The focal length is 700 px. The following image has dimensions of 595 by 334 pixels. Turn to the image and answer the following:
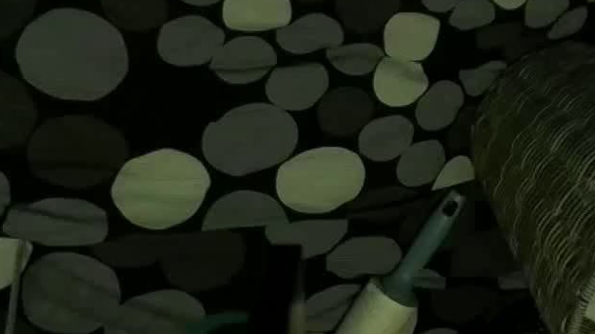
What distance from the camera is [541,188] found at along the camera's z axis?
1.815 feet

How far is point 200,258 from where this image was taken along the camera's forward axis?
726mm

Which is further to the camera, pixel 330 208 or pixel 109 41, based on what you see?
pixel 330 208

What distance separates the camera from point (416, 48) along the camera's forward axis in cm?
63.8

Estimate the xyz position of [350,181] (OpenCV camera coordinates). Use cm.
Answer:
(5.5, 1.5, 70.7)

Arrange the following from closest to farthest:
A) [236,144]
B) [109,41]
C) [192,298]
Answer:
[109,41]
[236,144]
[192,298]

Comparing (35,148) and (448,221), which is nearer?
(35,148)

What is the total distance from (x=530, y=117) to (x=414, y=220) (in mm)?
190

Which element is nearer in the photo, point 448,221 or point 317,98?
point 317,98

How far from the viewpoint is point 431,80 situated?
66.2cm

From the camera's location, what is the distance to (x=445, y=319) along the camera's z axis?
32.09 inches

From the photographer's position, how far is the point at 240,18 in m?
0.597

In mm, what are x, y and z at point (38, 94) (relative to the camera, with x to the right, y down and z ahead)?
(-216, -60, 613)

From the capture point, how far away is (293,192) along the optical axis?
704mm

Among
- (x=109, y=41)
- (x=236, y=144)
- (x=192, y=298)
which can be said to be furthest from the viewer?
(x=192, y=298)

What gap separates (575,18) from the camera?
65.2cm

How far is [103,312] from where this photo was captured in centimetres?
73.8

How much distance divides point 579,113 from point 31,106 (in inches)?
18.03

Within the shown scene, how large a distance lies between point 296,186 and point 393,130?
11.2cm

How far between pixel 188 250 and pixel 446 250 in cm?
28.1

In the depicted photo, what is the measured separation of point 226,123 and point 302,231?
148 millimetres

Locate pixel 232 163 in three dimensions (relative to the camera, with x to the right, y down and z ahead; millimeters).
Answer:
(-61, -3, 677)

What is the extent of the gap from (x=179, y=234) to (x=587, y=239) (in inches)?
15.60
